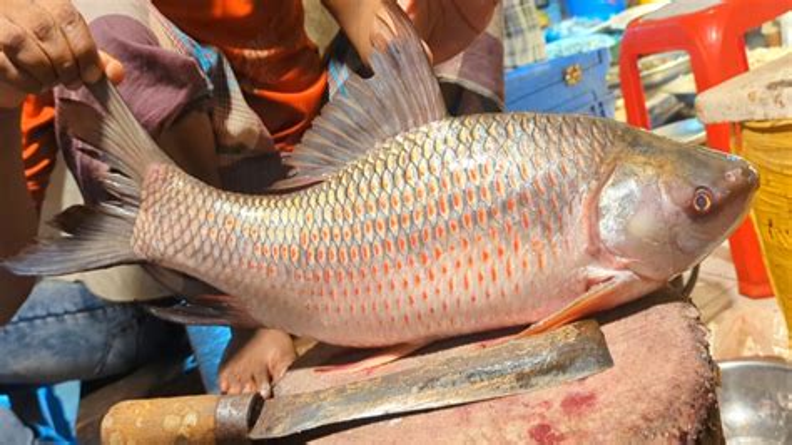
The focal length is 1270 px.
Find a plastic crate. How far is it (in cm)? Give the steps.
Pixel: (562, 86)
Endpoints: (507, 91), (607, 82)
Apparent size = √((607 − 507)² + (91 − 82)²) = 100 px
True size ≈ 20.0 cm
Distance = focal length × true size / apparent size = 1270 × 20.0 / 100 = 254.0 cm
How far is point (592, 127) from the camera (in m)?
1.02
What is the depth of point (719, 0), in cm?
202.5
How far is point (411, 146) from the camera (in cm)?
104.2
